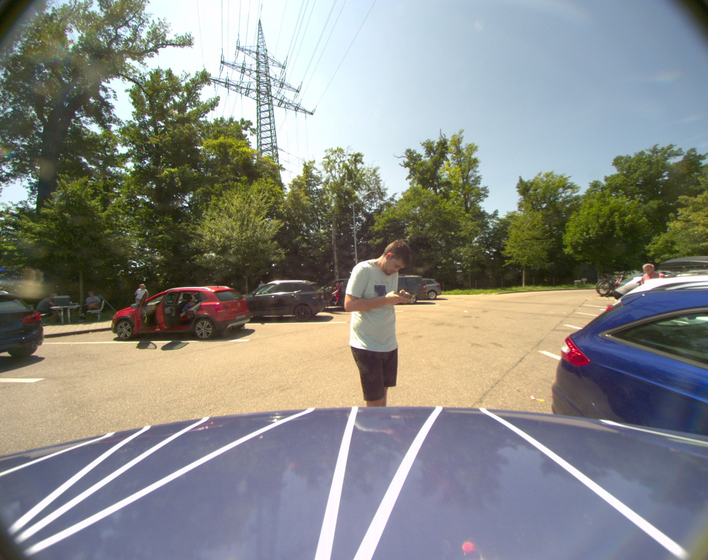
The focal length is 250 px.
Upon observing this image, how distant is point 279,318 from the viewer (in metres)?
9.62

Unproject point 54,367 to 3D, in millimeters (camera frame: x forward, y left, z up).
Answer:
(5346, 6468, -1818)

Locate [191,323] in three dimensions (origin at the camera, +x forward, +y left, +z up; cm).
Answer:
(712, 470, -115)

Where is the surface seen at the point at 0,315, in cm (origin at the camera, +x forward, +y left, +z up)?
(544, 777, -72)

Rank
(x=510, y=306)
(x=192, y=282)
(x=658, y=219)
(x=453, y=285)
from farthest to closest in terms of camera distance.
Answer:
1. (x=658, y=219)
2. (x=453, y=285)
3. (x=192, y=282)
4. (x=510, y=306)

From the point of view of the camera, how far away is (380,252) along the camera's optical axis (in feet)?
87.5

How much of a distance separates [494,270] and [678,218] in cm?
1985

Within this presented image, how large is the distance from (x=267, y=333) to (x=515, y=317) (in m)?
9.46

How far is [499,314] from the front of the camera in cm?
1057

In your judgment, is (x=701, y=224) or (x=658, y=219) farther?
(x=658, y=219)

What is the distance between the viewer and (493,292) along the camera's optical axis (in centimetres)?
2214

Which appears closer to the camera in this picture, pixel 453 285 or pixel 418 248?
pixel 418 248

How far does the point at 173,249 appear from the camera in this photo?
20.6 meters

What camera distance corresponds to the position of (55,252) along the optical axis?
1117 centimetres

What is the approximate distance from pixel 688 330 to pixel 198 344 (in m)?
8.26

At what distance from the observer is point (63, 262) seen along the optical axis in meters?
11.6

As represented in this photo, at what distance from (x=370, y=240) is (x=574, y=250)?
849 inches

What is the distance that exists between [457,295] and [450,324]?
493 inches

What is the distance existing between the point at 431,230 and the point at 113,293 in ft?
94.8

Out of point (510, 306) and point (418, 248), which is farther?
point (418, 248)

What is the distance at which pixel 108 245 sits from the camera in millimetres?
12198

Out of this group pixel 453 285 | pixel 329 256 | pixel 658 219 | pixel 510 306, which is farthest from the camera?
pixel 658 219

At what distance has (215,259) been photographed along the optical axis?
17.9m
